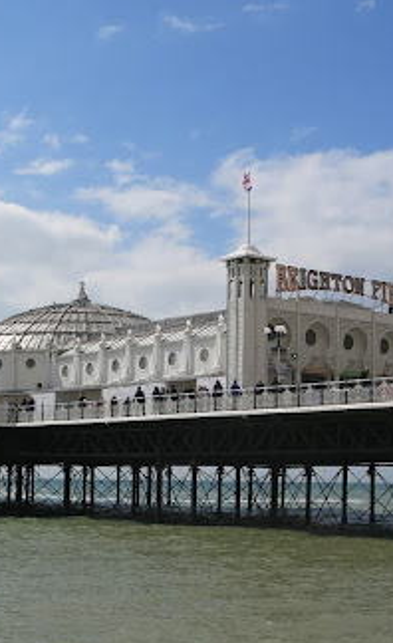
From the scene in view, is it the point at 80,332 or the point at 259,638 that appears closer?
the point at 259,638

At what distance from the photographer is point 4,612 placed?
2289 centimetres

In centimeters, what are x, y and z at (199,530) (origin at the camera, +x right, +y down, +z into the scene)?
(13, 971, 4902)

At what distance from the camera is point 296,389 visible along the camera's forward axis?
43603mm

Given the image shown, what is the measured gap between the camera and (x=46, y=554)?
3667cm

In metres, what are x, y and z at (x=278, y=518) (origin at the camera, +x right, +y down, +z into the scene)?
(4.39, 10.55, 56.39)

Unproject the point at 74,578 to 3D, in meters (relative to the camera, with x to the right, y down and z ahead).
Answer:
(-3.38, 7.09, 29.14)

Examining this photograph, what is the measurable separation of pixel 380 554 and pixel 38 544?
13.4m

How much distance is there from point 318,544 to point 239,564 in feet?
27.2

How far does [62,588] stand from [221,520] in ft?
98.6

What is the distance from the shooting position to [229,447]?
50661mm

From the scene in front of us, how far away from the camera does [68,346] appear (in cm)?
7349

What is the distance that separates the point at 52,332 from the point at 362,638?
63.1 metres

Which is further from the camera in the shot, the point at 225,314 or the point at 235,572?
the point at 225,314

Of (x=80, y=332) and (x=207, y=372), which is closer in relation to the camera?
(x=207, y=372)

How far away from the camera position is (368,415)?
135 feet

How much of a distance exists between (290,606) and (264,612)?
3.66 ft

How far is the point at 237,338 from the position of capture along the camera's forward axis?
53.9 meters

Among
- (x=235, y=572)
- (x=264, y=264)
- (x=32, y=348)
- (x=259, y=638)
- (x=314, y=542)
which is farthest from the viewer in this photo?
(x=32, y=348)

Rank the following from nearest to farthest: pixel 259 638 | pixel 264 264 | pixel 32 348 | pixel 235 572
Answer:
pixel 259 638 → pixel 235 572 → pixel 264 264 → pixel 32 348

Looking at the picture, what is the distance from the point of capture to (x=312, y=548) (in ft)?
127

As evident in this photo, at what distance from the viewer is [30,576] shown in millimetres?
29754

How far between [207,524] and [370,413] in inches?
616
